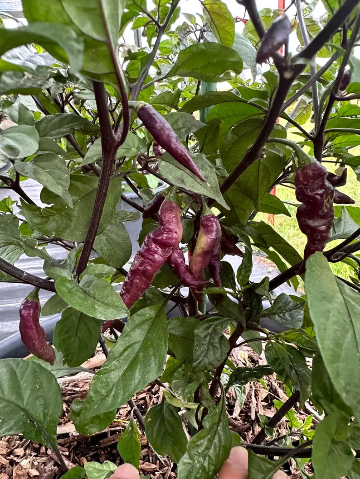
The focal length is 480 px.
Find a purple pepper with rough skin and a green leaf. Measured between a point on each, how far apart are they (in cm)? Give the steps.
Purple pepper with rough skin: at (205, 243), depth ≈ 32.7 cm
Green leaf: at (124, 369), depth ≈ 31.2 cm
Difference in the image plane ≈ 9.7 cm
Depth difference = 32.7 - 31.2 = 1.5 cm
Total distance = √(difference in the image plane² + depth difference²) = √(9.7² + 1.5²) = 9.8 cm
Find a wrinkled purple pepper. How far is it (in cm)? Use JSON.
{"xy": [167, 138], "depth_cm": 24.8}
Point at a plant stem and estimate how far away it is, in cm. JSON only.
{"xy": [104, 173], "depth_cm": 28.3}
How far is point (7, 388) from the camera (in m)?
0.357
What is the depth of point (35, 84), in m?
0.229
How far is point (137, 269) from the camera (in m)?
0.330
